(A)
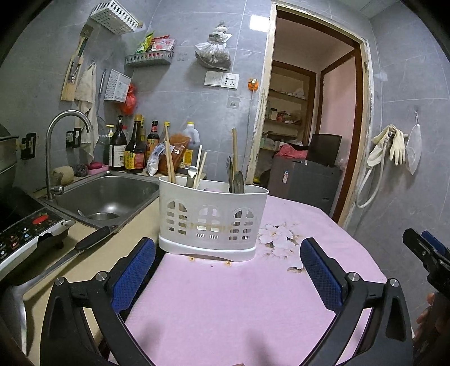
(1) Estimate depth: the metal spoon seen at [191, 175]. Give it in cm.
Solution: 31.9
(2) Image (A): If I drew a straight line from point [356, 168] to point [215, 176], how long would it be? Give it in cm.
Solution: 90.4
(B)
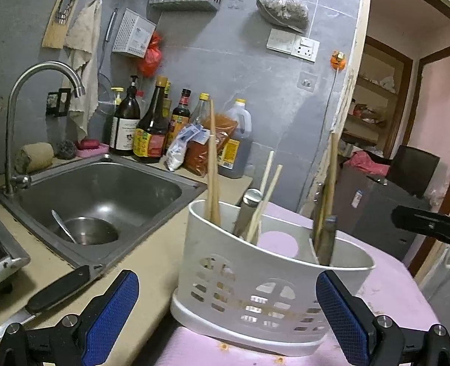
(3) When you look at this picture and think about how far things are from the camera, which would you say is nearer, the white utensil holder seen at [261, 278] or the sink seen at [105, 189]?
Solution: white utensil holder
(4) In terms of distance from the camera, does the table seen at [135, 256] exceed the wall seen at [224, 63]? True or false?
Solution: False.
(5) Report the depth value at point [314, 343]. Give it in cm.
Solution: 19.0
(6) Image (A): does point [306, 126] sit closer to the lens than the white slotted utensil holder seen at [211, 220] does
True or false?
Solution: False.
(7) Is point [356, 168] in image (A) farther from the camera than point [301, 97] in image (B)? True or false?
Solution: True.
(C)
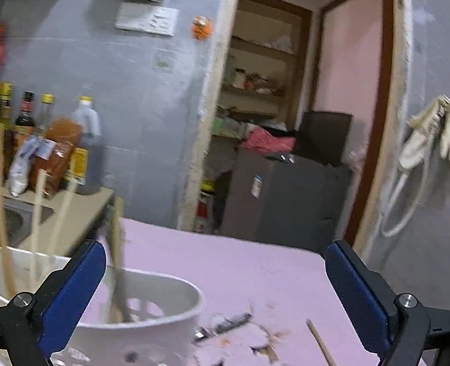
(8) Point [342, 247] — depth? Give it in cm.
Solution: 10.1
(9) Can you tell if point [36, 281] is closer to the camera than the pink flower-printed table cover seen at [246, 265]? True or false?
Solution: True.
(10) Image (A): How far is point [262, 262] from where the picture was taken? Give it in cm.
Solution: 29.5
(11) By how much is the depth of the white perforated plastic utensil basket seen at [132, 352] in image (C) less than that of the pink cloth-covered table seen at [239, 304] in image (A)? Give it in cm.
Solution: 5.7
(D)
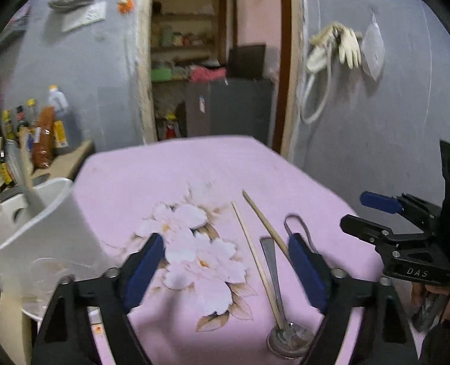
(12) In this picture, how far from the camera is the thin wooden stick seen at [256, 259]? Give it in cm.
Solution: 19.2
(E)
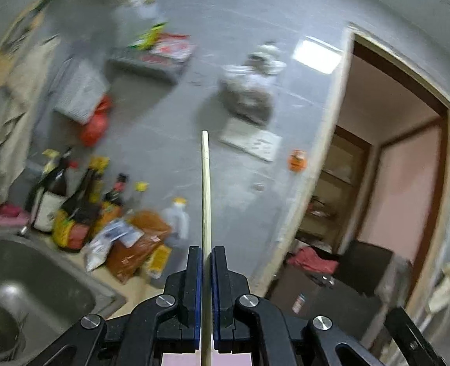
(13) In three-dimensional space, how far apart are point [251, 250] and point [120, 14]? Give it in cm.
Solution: 88.7
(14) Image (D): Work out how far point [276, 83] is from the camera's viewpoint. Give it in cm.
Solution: 107.9
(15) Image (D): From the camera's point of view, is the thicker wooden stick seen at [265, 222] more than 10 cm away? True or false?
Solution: True.
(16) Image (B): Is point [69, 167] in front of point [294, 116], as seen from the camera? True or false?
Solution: True.
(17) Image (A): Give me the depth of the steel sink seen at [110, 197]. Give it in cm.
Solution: 63.2
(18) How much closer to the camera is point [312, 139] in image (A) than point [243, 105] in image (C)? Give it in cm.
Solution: 41.5
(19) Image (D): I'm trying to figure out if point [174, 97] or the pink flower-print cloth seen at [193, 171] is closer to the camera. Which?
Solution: pink flower-print cloth seen at [193, 171]
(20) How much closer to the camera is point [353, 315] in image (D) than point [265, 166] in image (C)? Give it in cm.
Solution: 114.1
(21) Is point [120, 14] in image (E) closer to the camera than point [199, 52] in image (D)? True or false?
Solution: True.
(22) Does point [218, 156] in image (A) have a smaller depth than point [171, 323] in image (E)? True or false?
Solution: False.
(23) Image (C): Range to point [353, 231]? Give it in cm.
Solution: 103.8
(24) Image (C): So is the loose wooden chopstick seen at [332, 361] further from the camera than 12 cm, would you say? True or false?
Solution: True.
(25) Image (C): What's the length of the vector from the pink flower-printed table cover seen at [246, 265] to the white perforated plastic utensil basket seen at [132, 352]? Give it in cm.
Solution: 35.8
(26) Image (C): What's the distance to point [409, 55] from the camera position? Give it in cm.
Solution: 79.7
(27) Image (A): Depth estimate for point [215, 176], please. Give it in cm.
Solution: 90.8
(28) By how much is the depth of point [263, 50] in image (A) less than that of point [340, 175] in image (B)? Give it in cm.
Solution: 77.5
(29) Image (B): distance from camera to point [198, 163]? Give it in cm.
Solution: 68.1
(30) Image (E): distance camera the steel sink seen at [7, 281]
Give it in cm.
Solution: 37.1
